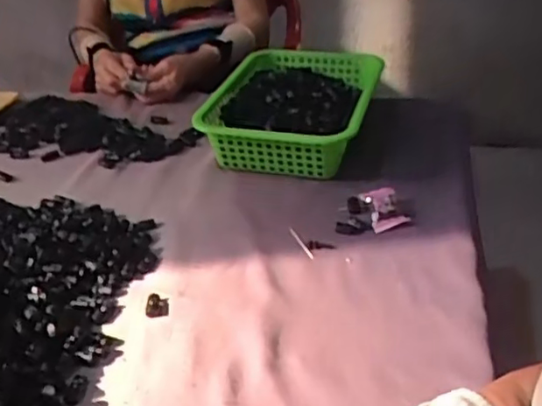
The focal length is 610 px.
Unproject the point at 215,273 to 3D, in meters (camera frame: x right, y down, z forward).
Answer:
(-0.060, 0.077, 0.669)

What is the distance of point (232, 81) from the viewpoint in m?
0.942

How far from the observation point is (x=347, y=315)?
60.5 centimetres

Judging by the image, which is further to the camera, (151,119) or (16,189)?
(151,119)

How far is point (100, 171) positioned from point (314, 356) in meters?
0.446

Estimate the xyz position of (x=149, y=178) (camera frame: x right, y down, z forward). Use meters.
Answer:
(-0.167, -0.033, 0.840)

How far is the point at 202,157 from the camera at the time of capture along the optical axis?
0.870 meters

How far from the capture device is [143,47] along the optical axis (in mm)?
1264

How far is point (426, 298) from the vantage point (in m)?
0.612

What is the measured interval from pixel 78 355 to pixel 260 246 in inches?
9.24

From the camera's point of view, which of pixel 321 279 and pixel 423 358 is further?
pixel 321 279

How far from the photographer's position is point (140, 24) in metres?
1.213

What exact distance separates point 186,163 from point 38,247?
27.2 cm

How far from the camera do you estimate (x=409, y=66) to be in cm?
198.8

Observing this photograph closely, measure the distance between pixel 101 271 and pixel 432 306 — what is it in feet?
1.141

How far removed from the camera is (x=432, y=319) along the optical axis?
0.592 m

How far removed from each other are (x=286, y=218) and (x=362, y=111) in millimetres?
201

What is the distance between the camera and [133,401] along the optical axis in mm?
532

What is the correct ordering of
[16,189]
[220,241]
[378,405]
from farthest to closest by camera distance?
[16,189] > [220,241] > [378,405]

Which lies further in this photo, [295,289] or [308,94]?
[308,94]

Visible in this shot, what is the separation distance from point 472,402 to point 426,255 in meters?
0.338

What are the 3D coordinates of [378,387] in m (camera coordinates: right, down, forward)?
(0.095, 0.162, 0.540)

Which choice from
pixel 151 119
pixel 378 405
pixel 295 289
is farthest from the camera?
pixel 151 119
